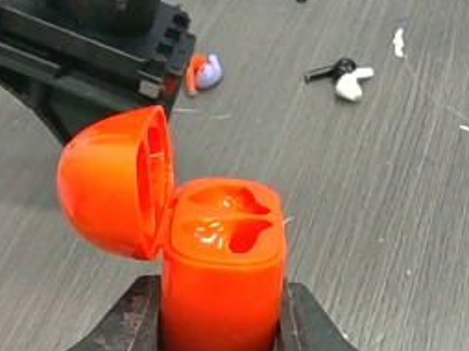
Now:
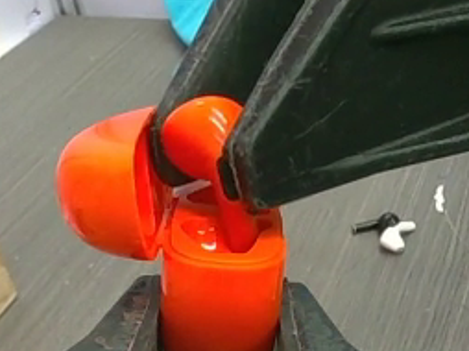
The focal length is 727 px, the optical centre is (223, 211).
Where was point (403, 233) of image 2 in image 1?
[360, 81]
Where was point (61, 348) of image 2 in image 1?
out of view
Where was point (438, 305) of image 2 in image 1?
[398, 157]
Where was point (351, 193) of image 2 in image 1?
[303, 37]
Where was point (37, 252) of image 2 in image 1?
out of view
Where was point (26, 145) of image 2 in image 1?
out of view
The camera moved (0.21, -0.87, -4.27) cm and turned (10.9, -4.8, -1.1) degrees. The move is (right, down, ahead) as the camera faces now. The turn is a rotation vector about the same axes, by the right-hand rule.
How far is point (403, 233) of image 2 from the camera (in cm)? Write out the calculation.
Match in image 1: (360, 81)
Lens distortion: small
With the camera's turn undone = (360, 81) rotated by (-10.9, 4.8, 1.1) degrees = (423, 223)
Disparity in x = 423 − 403 = 20 px
Pixels from centre = 423 − 223 = 200 px
Depth = (focal length × move right − pixels from centre × move ahead) / disparity = (727 × 0.21 − 200 × (-4.27)) / 20 = (152.67 − (-854)) / 20 = 1006.67 / 20 = 50.3 cm
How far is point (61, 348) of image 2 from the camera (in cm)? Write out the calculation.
Match in image 1: out of view, so can't triangulate
Estimated depth ≈ 46.4 cm
